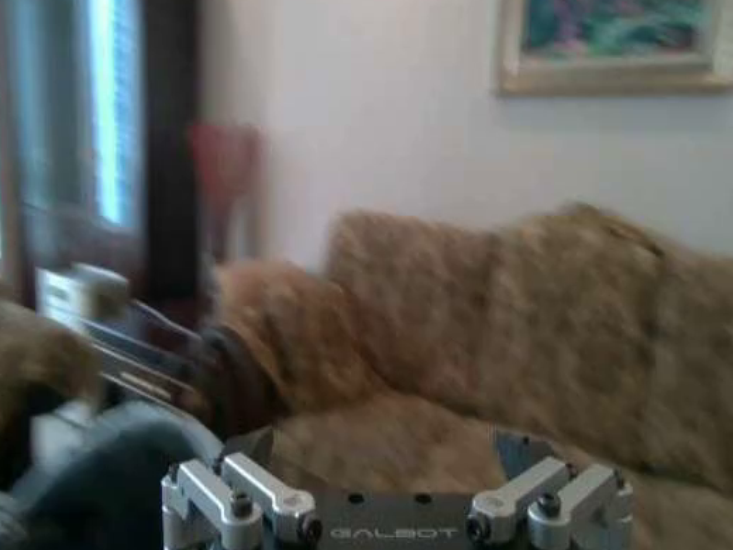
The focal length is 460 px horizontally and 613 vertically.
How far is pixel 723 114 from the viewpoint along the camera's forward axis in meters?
1.617

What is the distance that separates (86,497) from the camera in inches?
13.02

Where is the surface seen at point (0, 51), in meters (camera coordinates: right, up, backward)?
(-2.603, 1.191, -3.202)

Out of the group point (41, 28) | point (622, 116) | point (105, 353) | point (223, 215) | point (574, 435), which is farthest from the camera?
point (41, 28)

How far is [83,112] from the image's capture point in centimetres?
281.7

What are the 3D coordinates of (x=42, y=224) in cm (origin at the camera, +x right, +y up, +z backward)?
(-230.9, 26.8, -319.8)

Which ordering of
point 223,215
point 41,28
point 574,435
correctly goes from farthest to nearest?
1. point 41,28
2. point 223,215
3. point 574,435

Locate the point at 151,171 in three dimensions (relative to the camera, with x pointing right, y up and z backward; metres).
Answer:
(-1.240, 0.448, -2.616)

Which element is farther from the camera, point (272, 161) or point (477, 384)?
point (272, 161)

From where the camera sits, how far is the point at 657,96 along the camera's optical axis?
1716mm

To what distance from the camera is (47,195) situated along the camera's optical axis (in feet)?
10.279

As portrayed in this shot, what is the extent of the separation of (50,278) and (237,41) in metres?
1.426

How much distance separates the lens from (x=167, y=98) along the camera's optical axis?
8.720 feet

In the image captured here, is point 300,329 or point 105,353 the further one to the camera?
point 105,353

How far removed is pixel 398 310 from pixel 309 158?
0.948 m

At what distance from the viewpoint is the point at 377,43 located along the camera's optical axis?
2.255 metres

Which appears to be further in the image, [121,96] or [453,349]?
[121,96]

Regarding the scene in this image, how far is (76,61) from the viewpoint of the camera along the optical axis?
2833 millimetres

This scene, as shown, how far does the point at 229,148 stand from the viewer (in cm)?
264.7

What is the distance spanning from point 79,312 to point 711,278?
264.4 centimetres

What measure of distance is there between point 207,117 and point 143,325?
1.142m

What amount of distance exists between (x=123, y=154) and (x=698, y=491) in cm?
292.5

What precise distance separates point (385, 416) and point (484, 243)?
24.78 inches
